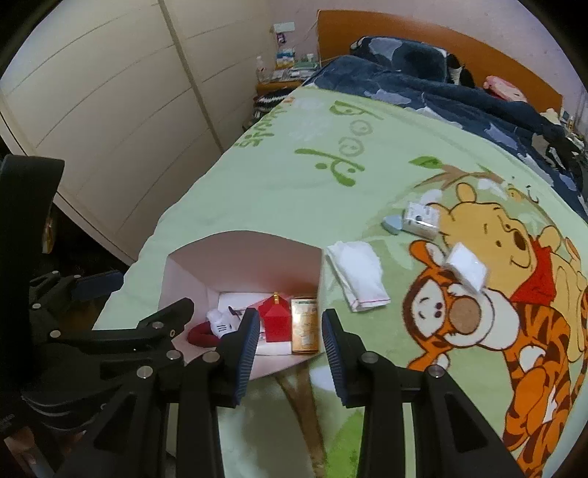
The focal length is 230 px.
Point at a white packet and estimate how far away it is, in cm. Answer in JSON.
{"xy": [466, 268], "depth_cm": 32.4}
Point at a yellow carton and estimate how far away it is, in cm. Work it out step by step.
Pixel: (305, 323)
Edge pixels: (304, 296), (305, 354)
Apparent size = sqrt((305 - 304)^2 + (354 - 296)^2) = 58 px
Real size ≈ 8.6 cm
Distance from the camera = focal length * real size / apparent size = 230 * 8.6 / 58 = 34.1 cm
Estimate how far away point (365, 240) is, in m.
0.417
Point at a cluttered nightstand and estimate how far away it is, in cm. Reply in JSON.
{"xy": [282, 74], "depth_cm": 125.7}
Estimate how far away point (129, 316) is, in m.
0.399
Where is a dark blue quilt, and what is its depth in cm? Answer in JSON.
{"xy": [422, 88], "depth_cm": 75.9}
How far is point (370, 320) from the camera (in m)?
0.346
